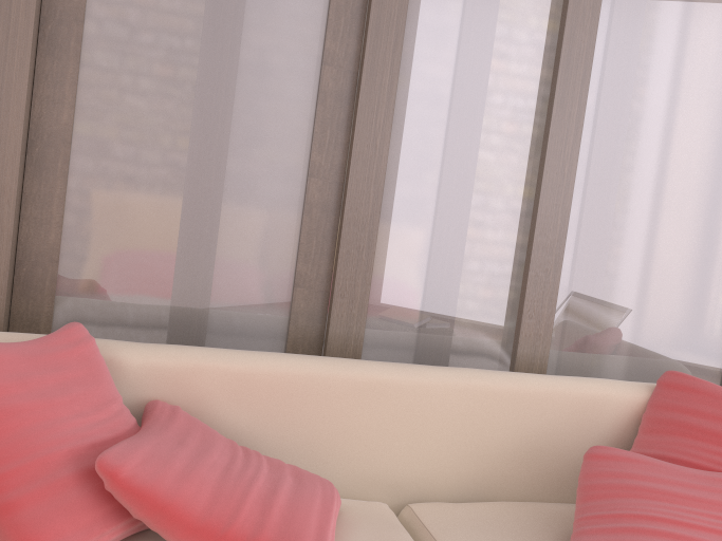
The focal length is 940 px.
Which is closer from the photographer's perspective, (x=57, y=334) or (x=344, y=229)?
(x=57, y=334)

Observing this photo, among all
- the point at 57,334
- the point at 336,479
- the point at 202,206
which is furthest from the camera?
the point at 202,206

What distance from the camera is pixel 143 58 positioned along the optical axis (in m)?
2.42

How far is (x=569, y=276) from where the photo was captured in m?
2.65

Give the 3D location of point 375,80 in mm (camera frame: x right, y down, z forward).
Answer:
(40, -505, 2498)

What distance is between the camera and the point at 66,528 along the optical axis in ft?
5.44

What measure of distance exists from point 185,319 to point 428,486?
774 mm

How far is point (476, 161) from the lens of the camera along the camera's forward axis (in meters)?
2.60

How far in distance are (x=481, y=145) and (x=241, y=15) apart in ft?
2.39

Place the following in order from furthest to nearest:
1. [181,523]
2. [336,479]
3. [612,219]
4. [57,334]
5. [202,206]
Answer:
[612,219], [202,206], [336,479], [57,334], [181,523]

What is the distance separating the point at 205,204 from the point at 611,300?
1.18m

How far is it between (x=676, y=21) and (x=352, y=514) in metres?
1.64

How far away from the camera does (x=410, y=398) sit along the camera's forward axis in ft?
7.58

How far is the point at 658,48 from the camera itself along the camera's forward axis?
263cm

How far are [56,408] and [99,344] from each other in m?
0.34

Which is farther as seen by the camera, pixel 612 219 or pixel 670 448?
pixel 612 219

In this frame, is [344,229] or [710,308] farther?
[710,308]

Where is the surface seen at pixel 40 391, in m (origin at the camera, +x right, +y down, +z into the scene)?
(-0.61, 0.23, 1.83)

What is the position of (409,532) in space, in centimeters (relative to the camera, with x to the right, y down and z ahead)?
(12, 62, 221)

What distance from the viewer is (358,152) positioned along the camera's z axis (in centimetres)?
251

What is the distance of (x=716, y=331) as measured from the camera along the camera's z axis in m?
2.78

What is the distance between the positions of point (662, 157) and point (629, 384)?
0.68m

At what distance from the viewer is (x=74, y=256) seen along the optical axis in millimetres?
2435
